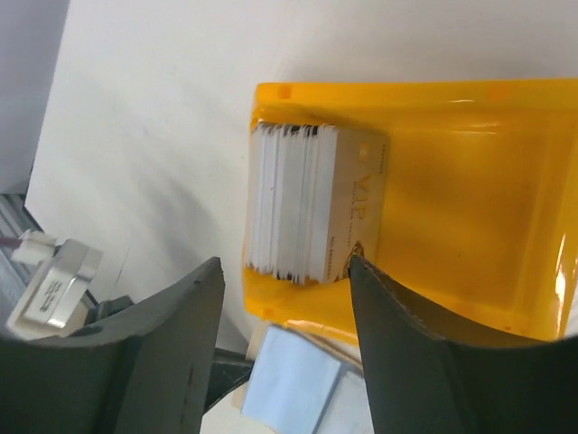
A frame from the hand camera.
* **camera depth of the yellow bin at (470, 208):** 199 millimetres
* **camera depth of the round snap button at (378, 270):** round snap button not found
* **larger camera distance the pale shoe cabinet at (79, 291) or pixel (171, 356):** no pale shoe cabinet in this image
